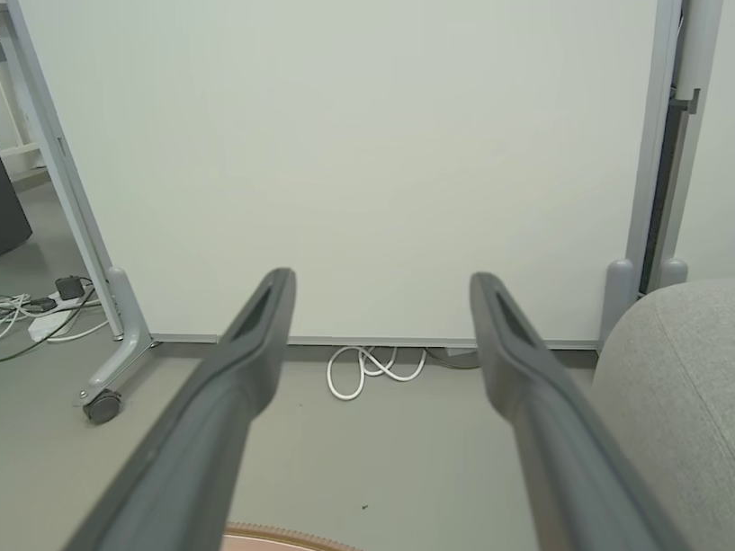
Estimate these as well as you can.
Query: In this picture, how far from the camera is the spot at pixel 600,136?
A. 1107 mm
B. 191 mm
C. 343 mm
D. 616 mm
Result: D
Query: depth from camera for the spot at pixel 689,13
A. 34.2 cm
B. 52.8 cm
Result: B
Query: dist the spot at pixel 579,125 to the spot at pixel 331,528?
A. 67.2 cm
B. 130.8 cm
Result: A
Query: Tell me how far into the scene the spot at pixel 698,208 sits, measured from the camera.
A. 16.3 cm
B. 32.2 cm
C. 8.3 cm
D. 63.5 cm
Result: D
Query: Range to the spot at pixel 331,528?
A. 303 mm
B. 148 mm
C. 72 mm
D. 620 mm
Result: D
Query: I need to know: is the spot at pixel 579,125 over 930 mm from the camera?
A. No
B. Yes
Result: A
